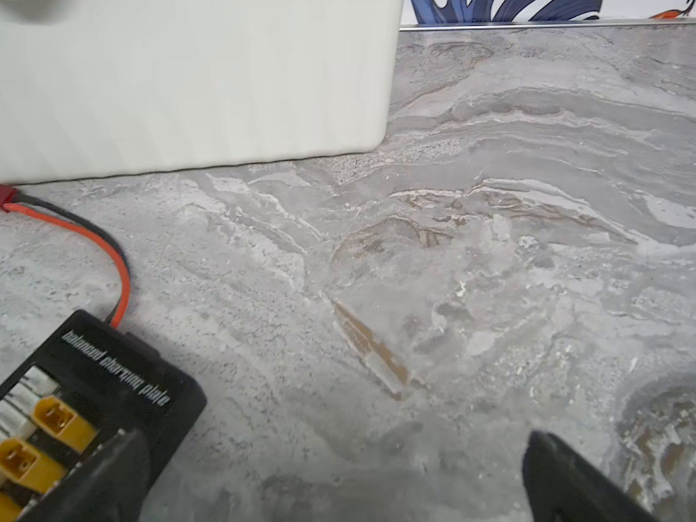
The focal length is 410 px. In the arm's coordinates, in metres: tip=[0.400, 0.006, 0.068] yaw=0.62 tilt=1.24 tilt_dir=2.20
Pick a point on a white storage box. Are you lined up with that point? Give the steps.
White storage box: pixel (141, 74)
Where the gripper would land if it went straight down: (339, 519)
Error right in the picture ≈ -0.095 m
Error up in the picture ≈ 0.159 m
Picture right, in the arm's axes = (cos(yaw), sin(yaw)) = (cos(0.62), sin(0.62)) = (0.814, 0.581)
Picture up, in the arm's axes = (-sin(yaw), cos(yaw)) = (-0.581, 0.814)
Move = error right × picture right + error up × picture up = -0.095 × (0.814, 0.581) + 0.159 × (-0.581, 0.814) = (-0.170, 0.074) m
New position = tip + move = (0.400, 0.006) + (-0.170, 0.074) = (0.230, 0.080) m
Distance to move = √((-0.170)² + 0.074²) = 0.185 m
Lined up (within 0.02 m)? 0.185 ≥ 0.02, so no
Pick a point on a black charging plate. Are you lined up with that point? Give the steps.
Black charging plate: pixel (16, 464)
Where the gripper would land if it went straight down: (339, 519)
Error right in the picture ≈ -0.106 m
Error up in the picture ≈ 0.010 m
Picture right, in the arm's axes = (cos(yaw), sin(yaw)) = (cos(0.62), sin(0.62)) = (0.814, 0.581)
Picture up, in the arm's axes = (-sin(yaw), cos(yaw)) = (-0.581, 0.814)
Move = error right × picture right + error up × picture up = -0.106 × (0.814, 0.581) + 0.010 × (-0.581, 0.814) = (-0.092, -0.053) m
New position = tip + move = (0.400, 0.006) + (-0.092, -0.053) = (0.308, -0.047) m
Distance to move = √((-0.092)² + (-0.053)²) = 0.106 m
Lined up (within 0.02 m)? 0.106 ≥ 0.02, so no
